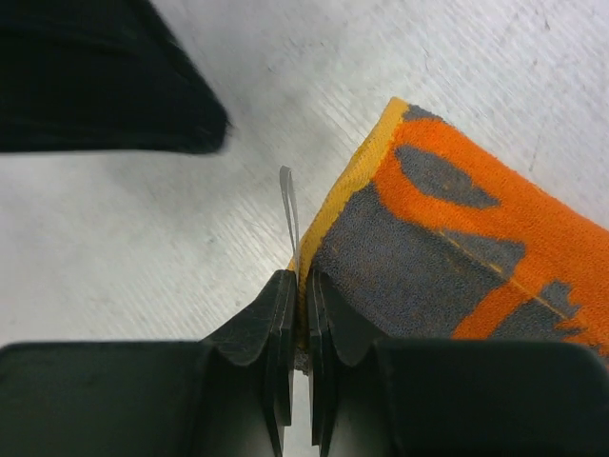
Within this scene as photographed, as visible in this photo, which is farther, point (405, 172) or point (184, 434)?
point (405, 172)

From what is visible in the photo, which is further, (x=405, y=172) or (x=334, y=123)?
(x=334, y=123)

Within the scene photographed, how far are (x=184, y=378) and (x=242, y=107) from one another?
19.0cm

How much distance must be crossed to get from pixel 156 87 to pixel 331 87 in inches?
4.63

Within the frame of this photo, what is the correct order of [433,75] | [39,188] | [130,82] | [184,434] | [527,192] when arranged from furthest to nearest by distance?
[39,188] > [433,75] > [527,192] > [130,82] > [184,434]

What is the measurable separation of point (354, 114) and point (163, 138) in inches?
4.55

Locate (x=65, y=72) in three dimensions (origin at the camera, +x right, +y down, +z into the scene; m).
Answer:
(-0.051, -0.033, 0.079)

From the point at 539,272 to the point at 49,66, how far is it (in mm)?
176

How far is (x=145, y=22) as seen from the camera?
85mm

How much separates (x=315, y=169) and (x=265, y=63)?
6.4 centimetres

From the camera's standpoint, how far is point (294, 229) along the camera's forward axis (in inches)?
7.70

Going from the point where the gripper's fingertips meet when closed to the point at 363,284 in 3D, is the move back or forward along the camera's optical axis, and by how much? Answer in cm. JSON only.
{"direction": "forward", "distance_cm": 2.3}

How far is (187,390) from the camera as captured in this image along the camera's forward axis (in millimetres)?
30

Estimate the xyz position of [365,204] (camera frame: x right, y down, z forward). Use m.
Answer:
(0.029, -0.011, 0.172)

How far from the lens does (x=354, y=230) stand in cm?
17.3

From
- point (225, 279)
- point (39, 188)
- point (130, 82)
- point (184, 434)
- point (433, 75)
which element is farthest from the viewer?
point (39, 188)

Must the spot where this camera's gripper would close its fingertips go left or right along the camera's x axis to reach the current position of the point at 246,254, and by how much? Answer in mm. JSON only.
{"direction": "left", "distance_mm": 27}

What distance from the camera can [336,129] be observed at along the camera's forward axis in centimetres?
19.0

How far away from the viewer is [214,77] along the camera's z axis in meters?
0.207

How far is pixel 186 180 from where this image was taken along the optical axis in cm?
21.0

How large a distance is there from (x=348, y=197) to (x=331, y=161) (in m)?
0.026

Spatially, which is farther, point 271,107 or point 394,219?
point 271,107

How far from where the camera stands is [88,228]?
8.90 inches

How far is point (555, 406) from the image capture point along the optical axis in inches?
1.15

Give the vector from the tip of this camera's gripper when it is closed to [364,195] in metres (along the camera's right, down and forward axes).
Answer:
(0.032, -0.033, 0.023)

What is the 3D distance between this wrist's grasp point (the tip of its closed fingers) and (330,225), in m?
0.037

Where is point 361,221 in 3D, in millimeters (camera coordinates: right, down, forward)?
(27, -3, 173)
